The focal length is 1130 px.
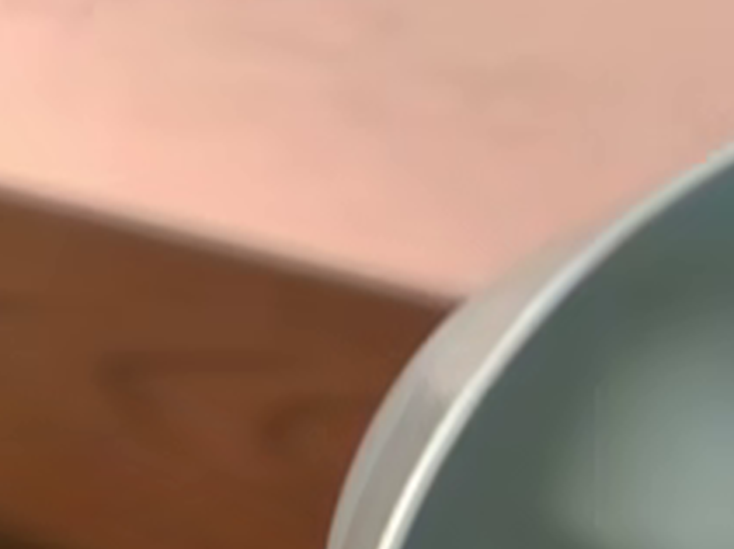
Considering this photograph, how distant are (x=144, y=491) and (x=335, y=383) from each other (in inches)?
4.22

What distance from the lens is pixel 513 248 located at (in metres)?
0.551

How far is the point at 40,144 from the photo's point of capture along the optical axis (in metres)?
0.656

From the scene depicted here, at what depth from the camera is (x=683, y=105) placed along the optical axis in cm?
46.4

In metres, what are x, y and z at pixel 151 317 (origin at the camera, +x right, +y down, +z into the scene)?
(-0.117, 0.024, 0.606)

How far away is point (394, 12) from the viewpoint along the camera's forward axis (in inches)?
19.46

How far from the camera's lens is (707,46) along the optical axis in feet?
1.455

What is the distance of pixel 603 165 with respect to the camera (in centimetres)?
49.9

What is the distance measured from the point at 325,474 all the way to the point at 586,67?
213mm

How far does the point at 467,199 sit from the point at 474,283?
53 millimetres

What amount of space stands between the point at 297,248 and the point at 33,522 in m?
0.205

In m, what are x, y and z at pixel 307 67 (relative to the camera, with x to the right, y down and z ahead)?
(-0.028, -0.096, 0.533)

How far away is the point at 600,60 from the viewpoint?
1.534 feet

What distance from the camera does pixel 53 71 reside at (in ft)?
2.002

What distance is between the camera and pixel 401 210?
0.568m

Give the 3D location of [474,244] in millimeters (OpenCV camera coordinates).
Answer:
(52, -14, 562)

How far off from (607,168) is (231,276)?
22.3cm
